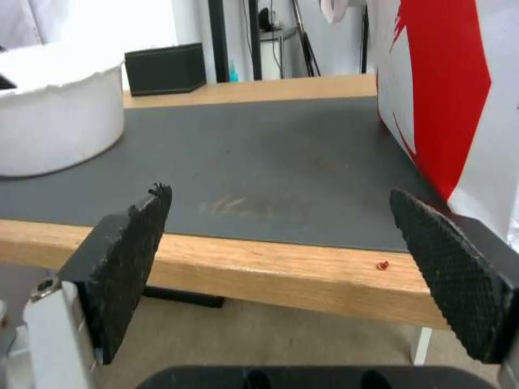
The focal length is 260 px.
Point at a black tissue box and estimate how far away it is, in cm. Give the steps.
Pixel: (165, 71)
Opposite edges: (127, 75), (204, 66)
Size in pixels = √((204 - 127)² + (75 - 66)²) = 78 px
Real size ≈ 22.4 cm
Distance = focal length × real size / size in pixels = 260 × 22.4 / 78 = 74.7 cm
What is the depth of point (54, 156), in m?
0.370
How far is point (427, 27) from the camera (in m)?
0.170
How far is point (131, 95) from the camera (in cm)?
81.6
